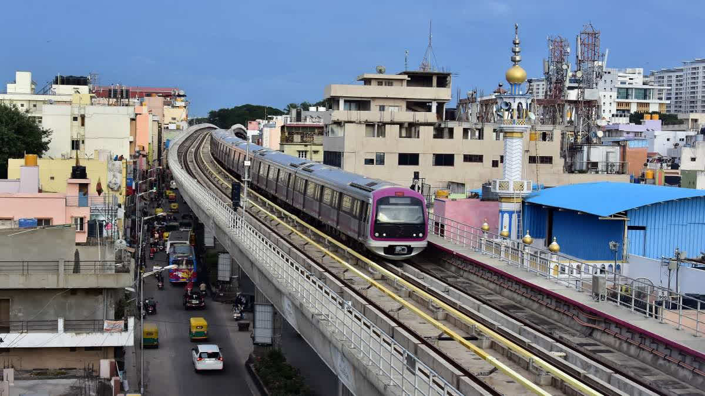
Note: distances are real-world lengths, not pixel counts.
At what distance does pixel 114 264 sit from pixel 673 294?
1698 centimetres

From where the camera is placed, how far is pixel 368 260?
28.1 meters

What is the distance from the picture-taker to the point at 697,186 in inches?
1875

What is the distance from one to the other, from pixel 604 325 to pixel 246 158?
99.8 ft

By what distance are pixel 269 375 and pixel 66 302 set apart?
8797 millimetres

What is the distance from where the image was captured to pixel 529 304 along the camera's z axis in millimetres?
23453

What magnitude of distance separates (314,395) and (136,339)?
10950mm

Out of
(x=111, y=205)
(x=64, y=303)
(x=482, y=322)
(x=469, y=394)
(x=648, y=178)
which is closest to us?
(x=469, y=394)

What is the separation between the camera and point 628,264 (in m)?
27.9

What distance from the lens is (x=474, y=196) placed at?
139 feet

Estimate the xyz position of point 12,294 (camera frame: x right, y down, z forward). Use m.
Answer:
(-10.07, 2.86, 27.52)

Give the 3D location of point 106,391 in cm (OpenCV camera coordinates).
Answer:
(-687, 540, 2594)

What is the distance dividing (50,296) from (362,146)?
31.5m

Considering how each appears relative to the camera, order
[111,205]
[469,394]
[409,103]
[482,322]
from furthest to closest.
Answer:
[409,103] → [111,205] → [482,322] → [469,394]

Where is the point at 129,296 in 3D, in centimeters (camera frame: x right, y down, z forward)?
(-856, 379, 3566)

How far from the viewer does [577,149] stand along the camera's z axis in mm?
62969

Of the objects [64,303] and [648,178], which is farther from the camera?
[648,178]

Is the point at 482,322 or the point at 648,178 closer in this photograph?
the point at 482,322

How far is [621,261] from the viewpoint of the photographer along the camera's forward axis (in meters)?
28.2

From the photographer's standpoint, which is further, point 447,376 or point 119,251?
point 119,251

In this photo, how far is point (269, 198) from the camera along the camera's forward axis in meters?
48.0

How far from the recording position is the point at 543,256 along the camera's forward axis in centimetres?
2555

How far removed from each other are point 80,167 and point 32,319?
20.5 m
